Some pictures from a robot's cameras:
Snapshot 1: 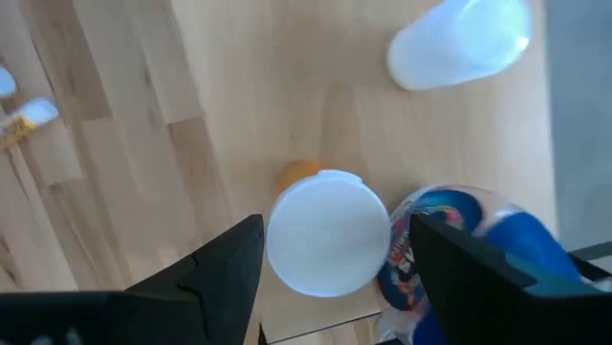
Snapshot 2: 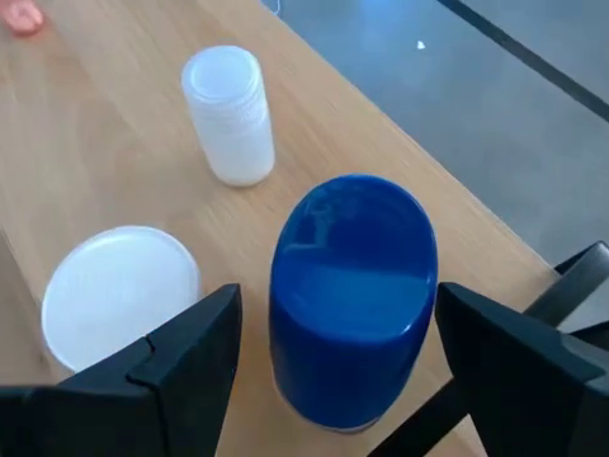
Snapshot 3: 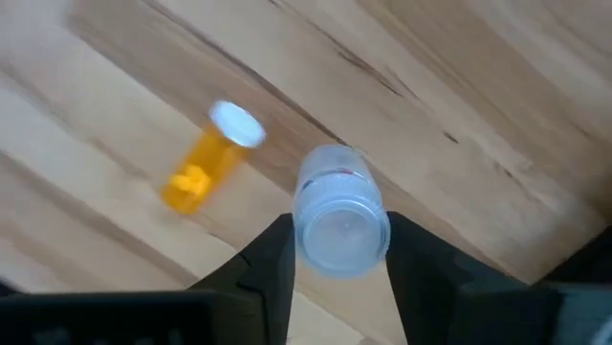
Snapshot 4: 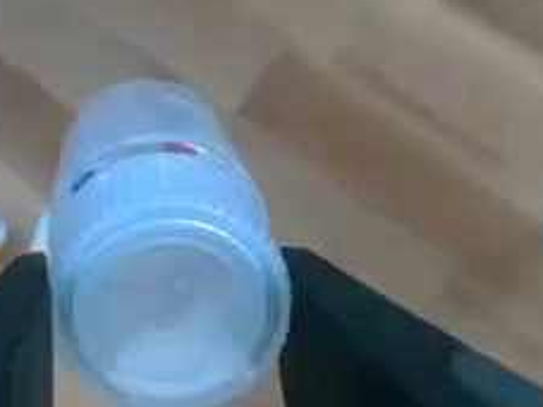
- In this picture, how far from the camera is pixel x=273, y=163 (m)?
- 0.365 metres
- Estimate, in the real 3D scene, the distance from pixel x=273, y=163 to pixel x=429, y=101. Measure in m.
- 0.072 metres
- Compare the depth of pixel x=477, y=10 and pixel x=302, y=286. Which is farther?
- pixel x=477, y=10
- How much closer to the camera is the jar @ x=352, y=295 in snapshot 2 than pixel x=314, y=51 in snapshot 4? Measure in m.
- 0.274 metres
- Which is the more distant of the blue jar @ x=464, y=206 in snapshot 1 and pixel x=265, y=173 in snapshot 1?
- pixel x=265, y=173 in snapshot 1
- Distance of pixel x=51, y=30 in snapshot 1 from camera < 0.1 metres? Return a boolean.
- false
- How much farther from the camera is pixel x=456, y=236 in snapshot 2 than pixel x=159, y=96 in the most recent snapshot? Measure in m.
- 0.047 metres
